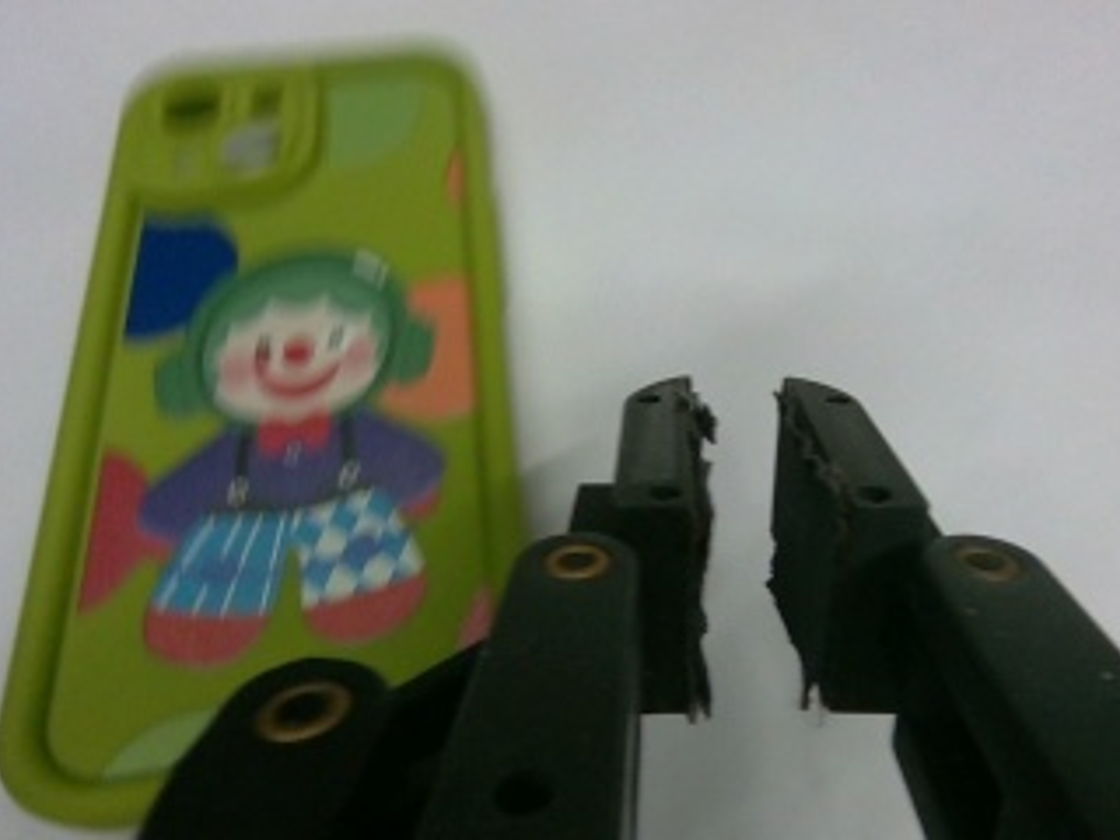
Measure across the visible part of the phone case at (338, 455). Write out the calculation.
Physical span ≈ 7.9 cm
Opposite edges: (68, 401), (514, 491)
Span in the image = √((514 − 68)² + (491 − 401)²) = 455 px
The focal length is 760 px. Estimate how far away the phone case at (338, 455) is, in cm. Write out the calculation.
Depth = focal length × physical span / span in the image = 760 × 7.9 / 455 = 13.2 cm
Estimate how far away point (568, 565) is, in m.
0.073
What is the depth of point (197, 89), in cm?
16.1
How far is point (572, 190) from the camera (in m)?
0.168
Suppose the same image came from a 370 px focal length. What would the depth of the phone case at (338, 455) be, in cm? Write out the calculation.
Depth = focal length × physical span / span in the image = 370 × 7.9 / 455 = 6.4 cm
